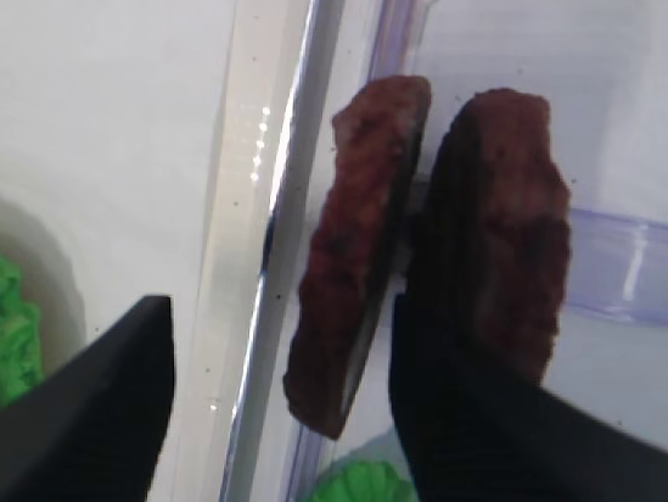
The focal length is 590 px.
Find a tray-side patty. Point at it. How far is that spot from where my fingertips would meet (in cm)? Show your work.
Where the fingertips would meet: at (281, 333), depth ~ 12.2 cm
Tray-side patty: at (360, 255), depth ~ 11.0 cm
Ahead = object depth - fingertip depth = 11.0 - 12.2 = -1.2 cm
Right of the fingertips ~ 1.5 cm
Down from the fingertips ~ -1.7 cm
Total distance = sqrt(ahead**2 + right**2 + down**2) = sqrt((-1.2)**2 + 1.5**2 + (-1.7)**2) = 2.6 cm
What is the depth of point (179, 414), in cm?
21.8
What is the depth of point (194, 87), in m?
0.200
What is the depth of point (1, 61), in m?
0.205
